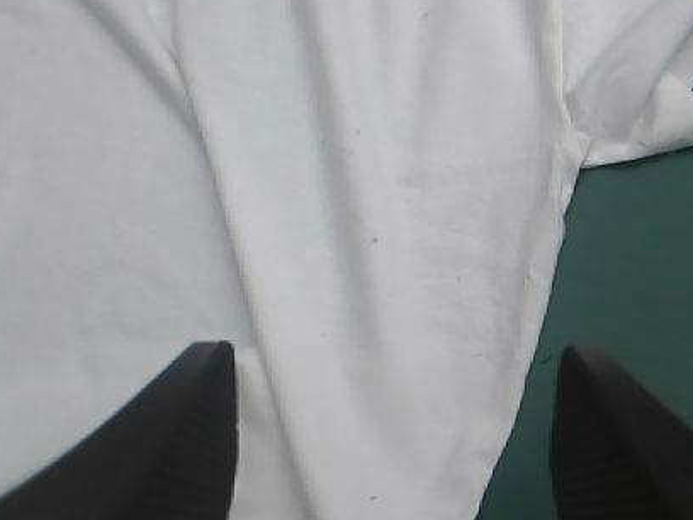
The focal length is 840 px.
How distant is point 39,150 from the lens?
42.9 centimetres

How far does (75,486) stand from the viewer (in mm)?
85

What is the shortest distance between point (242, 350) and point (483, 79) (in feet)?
0.551

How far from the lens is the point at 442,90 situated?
392 mm

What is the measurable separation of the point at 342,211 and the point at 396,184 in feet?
0.093

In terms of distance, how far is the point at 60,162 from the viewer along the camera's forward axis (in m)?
0.426

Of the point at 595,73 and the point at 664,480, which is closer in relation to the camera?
the point at 664,480

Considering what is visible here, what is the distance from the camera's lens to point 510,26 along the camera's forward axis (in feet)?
1.258

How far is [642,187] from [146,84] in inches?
9.85

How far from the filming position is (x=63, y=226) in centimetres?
41.7

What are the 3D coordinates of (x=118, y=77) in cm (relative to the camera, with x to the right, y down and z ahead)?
(-11.8, -9.5, 43.4)

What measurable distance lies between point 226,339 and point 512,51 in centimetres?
18.7

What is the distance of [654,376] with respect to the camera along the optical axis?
1.164 ft

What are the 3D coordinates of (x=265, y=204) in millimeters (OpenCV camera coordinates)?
(-38, -26, 397)

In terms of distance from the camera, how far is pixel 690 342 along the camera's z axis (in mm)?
356

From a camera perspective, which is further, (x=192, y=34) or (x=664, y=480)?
(x=192, y=34)

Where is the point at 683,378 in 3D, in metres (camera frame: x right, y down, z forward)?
(0.141, 0.049, 0.353)

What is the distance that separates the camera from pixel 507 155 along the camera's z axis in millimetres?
383

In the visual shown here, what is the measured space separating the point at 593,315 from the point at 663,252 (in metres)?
0.042

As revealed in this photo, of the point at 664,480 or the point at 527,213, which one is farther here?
the point at 527,213

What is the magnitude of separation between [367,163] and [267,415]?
122 mm
